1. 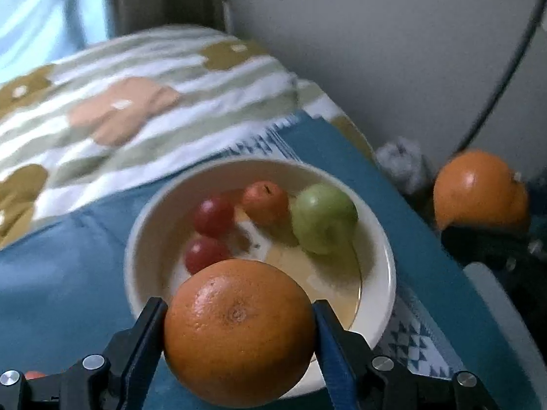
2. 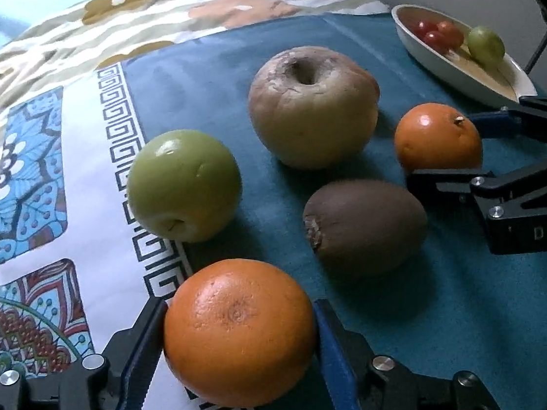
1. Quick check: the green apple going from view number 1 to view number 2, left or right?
Left.
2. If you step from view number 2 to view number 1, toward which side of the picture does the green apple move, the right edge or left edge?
Right edge.
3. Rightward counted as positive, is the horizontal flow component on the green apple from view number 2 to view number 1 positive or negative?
Positive.
